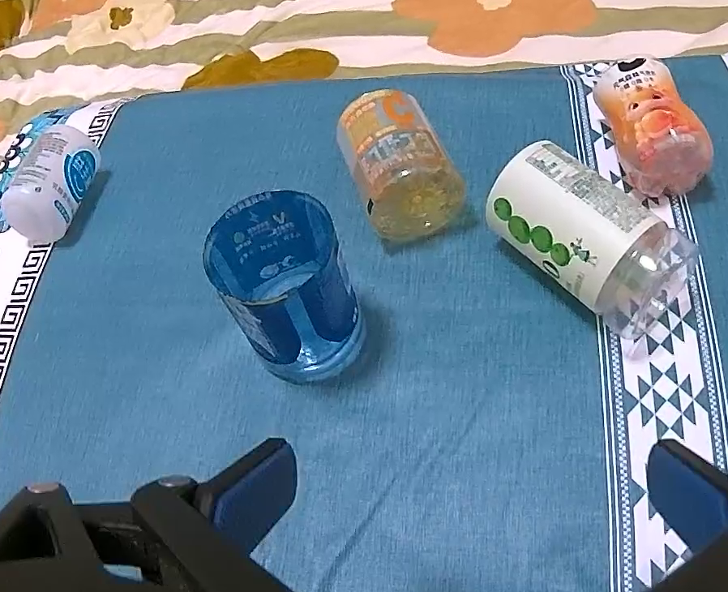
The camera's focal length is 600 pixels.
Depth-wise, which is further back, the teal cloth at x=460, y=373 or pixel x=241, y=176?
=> Pixel x=241, y=176.
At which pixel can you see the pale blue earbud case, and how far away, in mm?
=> Not in view.
